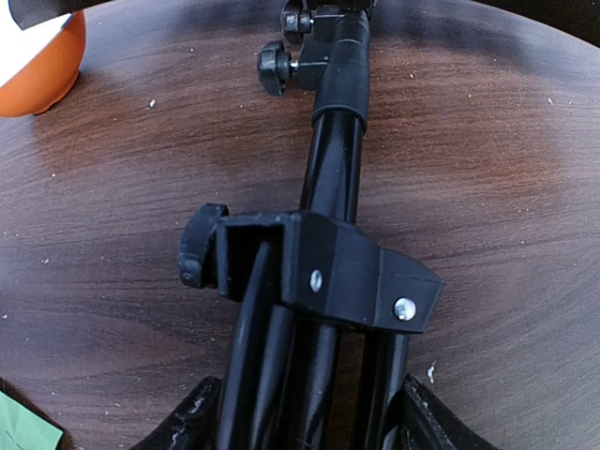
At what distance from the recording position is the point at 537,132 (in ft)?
0.500

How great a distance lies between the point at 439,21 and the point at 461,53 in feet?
0.142

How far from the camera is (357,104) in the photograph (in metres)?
0.106

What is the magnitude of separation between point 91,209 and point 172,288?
7.0cm

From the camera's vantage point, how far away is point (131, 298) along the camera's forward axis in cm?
12.6

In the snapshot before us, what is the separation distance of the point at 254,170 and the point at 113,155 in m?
0.088

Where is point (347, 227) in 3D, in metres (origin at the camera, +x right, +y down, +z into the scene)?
(0.010, 0.001, 0.074)

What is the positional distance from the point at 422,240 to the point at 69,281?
172 mm

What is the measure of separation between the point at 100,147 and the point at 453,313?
20.7 centimetres

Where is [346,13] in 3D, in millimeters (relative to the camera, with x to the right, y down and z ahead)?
(21, -103, 132)

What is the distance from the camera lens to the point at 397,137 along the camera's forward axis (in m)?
0.152

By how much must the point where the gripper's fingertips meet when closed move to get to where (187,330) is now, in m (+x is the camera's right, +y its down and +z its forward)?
(-0.049, -0.010, 0.028)

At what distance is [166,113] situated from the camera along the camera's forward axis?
0.167 metres

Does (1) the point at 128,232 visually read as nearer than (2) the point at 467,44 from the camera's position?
Yes

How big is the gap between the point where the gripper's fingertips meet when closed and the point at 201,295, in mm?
61

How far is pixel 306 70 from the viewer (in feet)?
0.402

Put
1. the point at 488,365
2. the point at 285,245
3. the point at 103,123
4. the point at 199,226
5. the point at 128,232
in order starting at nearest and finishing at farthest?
the point at 285,245, the point at 199,226, the point at 488,365, the point at 128,232, the point at 103,123

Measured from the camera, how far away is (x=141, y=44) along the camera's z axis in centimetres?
20.2

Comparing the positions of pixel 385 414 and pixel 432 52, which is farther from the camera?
pixel 432 52

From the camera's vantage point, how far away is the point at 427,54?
0.179 meters

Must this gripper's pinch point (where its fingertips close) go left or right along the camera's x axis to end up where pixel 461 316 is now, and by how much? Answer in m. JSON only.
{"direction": "right", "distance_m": 0.064}

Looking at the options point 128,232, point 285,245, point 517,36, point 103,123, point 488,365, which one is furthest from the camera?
point 517,36

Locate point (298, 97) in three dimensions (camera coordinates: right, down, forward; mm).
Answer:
(-3, -69, 166)

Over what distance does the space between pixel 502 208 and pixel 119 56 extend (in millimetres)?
281

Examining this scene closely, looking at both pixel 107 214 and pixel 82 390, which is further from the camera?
pixel 107 214

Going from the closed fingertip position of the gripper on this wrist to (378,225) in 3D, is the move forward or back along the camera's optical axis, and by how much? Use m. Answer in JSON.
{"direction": "forward", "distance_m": 0.042}

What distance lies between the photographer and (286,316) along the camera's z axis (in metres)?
0.063
